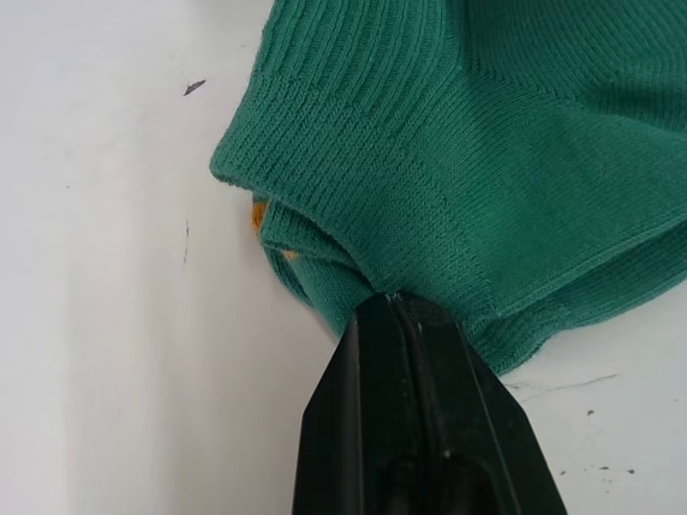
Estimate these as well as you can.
[request] quick check: point x=475, y=69 or point x=171, y=153 closer to cam? Tell me briefly.
[reply] point x=475, y=69
[request] how far away is point x=658, y=300 from the camera in this shot
Report lengths in centimetres. Round it. Answer in a sentence.
[reply] The camera is 9 cm from point x=658, y=300.
[request] Estimate depth: point x=416, y=171. Report lengths in centimetres. Round it. Answer in a sentence.
[reply] I'd estimate 9 cm.
[request] If I'm looking through this camera, how far away is point x=59, y=172? Report lengths in centimetres. Round it. Tell me briefly.
[reply] Looks like 14 cm.
[request] I'd like the distance from the camera to point x=45, y=451. Report lengths in centimetres. Round it. Answer in a sentence.
[reply] It's about 11 cm away.
